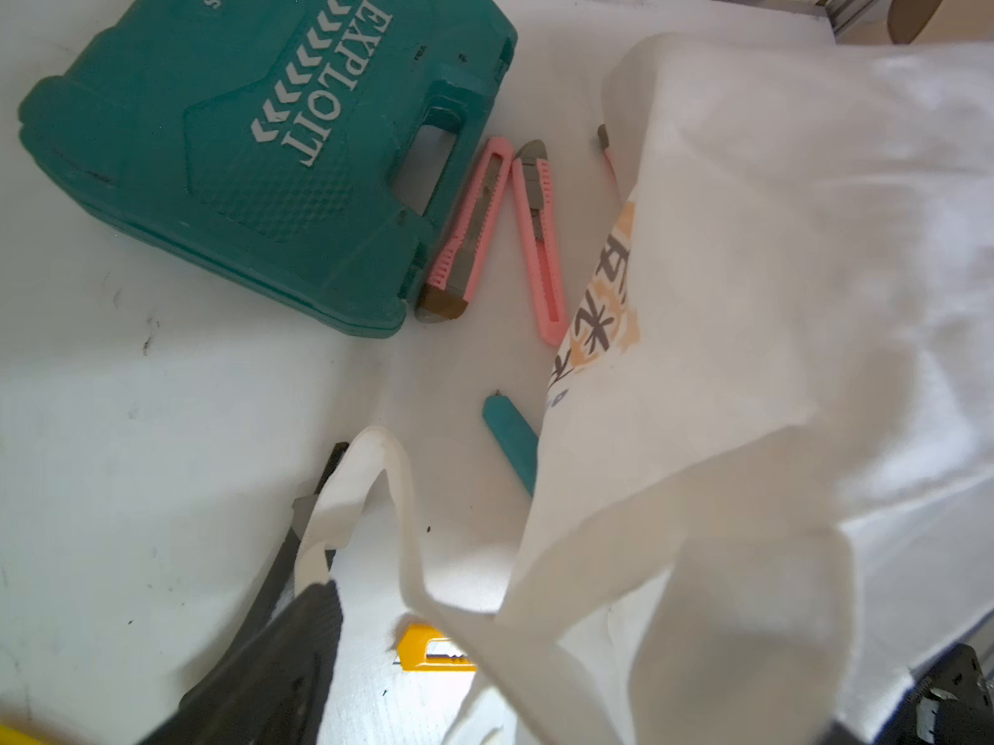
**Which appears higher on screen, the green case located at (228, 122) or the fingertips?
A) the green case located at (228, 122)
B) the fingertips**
A

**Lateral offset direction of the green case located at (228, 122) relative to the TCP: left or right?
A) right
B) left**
B

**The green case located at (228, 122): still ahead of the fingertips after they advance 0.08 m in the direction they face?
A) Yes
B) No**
A

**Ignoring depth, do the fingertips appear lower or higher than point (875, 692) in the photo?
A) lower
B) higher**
B

